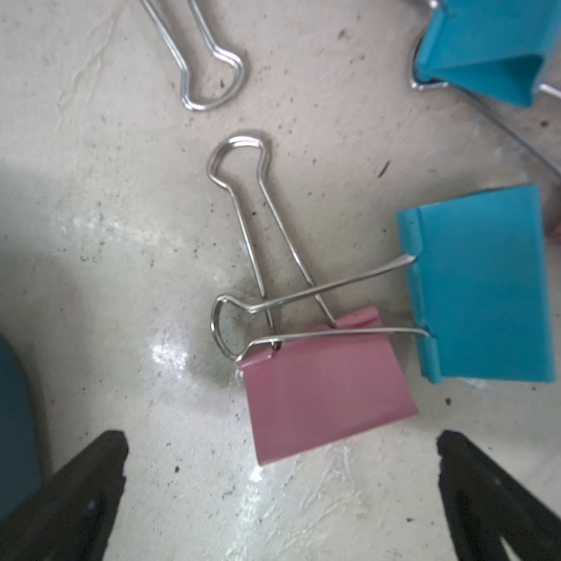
In a photo editor, should I drag the pink clip at <324, 397> left or right to bring it horizontally closer to the teal clip at <481, 287>?
=> Right.
Would the teal clip at <481, 287> be on the right or left hand side of a person looking over the camera's shoulder?
=> Right.
A caption banner slides in from one edge of the photo. From which edge, bottom or top, must it come to cover the pink clip at <324, 397> before the teal clip at <481, 287>?
=> Bottom.
If detections are sorted by top-left-origin y in ascending order, which comes first, the teal clip at <481, 287> or the pink clip at <324, 397>?
=> The teal clip.
